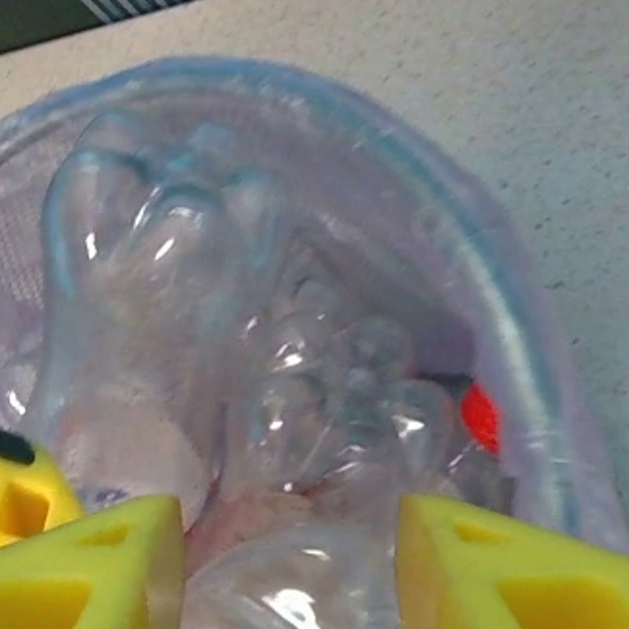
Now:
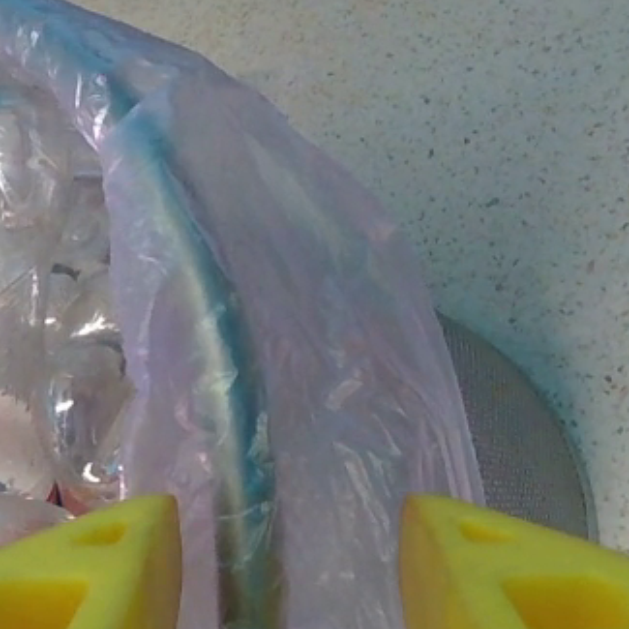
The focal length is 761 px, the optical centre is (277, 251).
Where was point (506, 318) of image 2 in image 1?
hidden
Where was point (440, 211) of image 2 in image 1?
hidden
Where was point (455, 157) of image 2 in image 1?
[526, 239]
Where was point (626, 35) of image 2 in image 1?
out of view
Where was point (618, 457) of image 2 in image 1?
out of view
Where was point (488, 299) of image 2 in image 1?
hidden
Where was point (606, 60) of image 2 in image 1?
out of view
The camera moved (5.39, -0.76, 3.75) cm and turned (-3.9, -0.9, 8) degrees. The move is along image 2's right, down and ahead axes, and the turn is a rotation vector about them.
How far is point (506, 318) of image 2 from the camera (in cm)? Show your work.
Match in image 1: hidden, so can't triangulate
Depth by eye ≈ 36.5 cm
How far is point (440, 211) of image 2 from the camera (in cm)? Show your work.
Match in image 1: hidden, so can't triangulate
Depth by eye ≈ 39.9 cm
